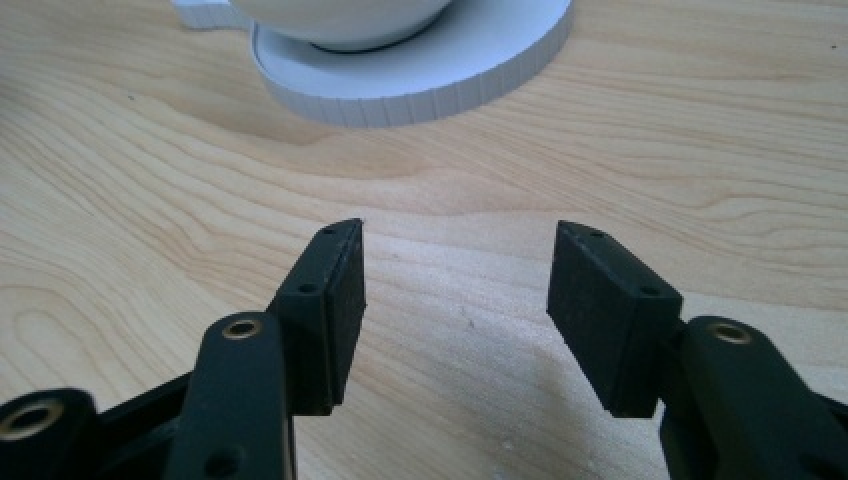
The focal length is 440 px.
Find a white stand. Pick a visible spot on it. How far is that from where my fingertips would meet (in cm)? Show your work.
Where the fingertips would meet: pixel (457, 265), depth ≈ 11.2 cm
White stand: pixel (413, 83), depth ≈ 18.0 cm
Ahead = object depth − fingertip depth = 18.0 − 11.2 = 6.8 cm
Right of the fingertips ≈ -1.3 cm
Down from the fingertips ≈ -7.2 cm
Straight-line distance = √(ahead² + right² + down²) = √(6.8² + (-1.3)² + (-7.2)²) = 10.0 cm
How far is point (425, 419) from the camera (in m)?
0.12
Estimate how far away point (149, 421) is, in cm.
6.4
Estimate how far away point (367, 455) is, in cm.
11.3
